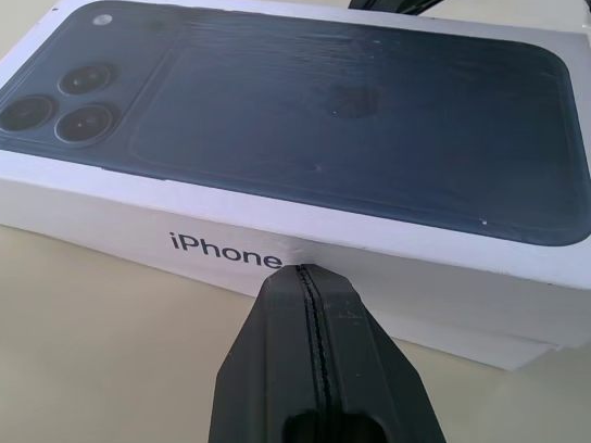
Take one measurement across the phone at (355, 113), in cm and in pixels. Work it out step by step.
True span ≈ 15.8 cm
Endpoints: (31, 57), (583, 153)
Span in pixels = √((583 - 31)² + (153 - 57)²) = 560 px
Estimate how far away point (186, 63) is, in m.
0.13
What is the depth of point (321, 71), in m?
0.12
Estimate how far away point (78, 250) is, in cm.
13.9
